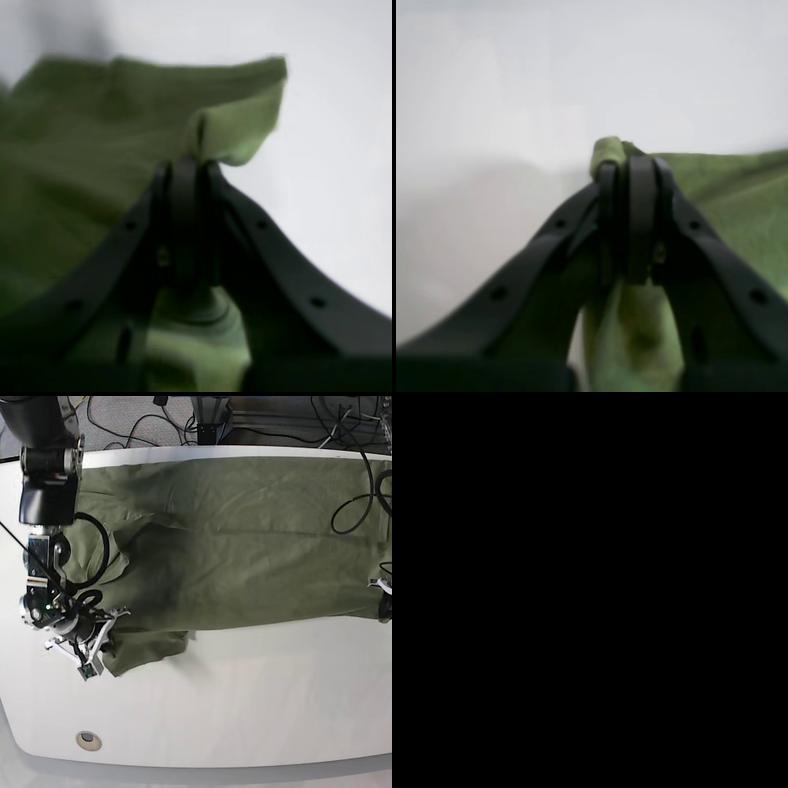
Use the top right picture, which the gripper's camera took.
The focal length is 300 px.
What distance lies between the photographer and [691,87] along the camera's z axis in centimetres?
17.2

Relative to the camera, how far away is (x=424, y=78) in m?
0.196

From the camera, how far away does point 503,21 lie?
20.1 cm

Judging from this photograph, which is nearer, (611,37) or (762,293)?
(762,293)

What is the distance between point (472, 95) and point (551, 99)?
4.8 centimetres

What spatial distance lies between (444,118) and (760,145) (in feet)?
0.605

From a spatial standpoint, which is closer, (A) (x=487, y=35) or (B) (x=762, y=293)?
(B) (x=762, y=293)

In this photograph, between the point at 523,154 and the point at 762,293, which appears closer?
the point at 762,293

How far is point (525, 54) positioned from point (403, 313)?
0.161m

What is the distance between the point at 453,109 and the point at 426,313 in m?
0.115

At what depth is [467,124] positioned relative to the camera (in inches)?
7.26

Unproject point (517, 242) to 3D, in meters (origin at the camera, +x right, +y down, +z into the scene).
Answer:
(-0.038, 0.025, 0.163)

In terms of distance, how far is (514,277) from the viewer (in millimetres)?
68

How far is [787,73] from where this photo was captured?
16.6 centimetres

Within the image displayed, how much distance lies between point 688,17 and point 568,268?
0.593 ft

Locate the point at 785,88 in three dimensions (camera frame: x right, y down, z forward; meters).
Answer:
(0.116, -0.064, 0.164)

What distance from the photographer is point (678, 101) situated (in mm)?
171

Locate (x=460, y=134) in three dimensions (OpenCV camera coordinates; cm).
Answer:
(-7.5, -3.6, 18.3)

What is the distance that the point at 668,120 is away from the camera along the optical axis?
16.9cm

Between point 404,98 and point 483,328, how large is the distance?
186 millimetres

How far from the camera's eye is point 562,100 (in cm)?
18.1
